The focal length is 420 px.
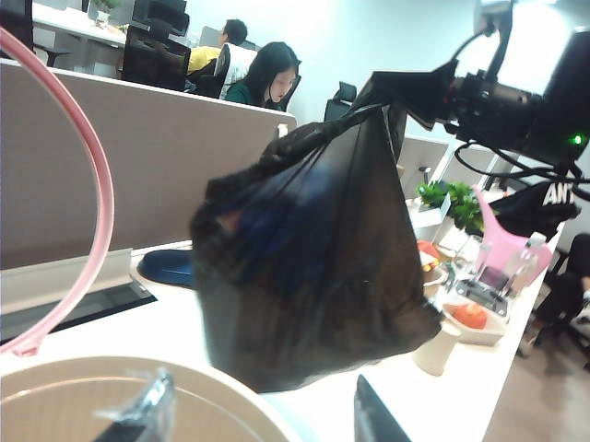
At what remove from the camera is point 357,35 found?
15.971ft

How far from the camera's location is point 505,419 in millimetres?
2112

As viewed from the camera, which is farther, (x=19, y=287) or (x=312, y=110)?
(x=312, y=110)

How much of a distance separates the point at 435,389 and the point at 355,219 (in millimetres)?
561

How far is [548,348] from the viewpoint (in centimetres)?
305.1

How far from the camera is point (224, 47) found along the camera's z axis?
7.003 feet

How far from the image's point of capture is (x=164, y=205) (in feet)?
2.758

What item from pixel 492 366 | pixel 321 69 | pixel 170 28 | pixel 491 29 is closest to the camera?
pixel 491 29

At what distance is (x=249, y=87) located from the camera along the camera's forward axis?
2078mm

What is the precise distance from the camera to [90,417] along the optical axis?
0.289 meters

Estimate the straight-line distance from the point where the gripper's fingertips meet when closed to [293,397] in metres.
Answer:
0.628

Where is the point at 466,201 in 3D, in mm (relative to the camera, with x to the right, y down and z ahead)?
(599, -78, 1540)

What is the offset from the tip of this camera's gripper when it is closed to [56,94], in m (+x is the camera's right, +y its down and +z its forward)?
(-0.181, -0.137, 0.230)

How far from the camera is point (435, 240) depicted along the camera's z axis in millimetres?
1464

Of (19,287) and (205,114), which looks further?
(205,114)

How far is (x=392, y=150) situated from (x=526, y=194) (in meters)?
1.727

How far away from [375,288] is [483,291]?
0.971 meters

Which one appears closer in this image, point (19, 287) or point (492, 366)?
point (19, 287)

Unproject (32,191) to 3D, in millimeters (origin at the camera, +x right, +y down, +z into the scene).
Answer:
(-398, -46, 619)

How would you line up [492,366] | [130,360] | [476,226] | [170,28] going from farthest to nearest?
[170,28] > [476,226] > [492,366] > [130,360]

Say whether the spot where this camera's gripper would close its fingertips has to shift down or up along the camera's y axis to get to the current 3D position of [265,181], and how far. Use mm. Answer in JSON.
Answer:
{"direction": "up", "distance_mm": 80}

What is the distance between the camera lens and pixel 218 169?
907 mm

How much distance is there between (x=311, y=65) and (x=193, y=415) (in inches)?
206.07

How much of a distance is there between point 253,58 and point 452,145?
1181mm

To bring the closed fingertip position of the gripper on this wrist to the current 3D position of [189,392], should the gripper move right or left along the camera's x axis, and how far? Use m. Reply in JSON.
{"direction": "left", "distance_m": 0.073}

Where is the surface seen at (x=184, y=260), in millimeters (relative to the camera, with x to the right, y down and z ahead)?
(-241, 77, 855)

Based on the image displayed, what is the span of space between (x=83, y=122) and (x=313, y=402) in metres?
0.544
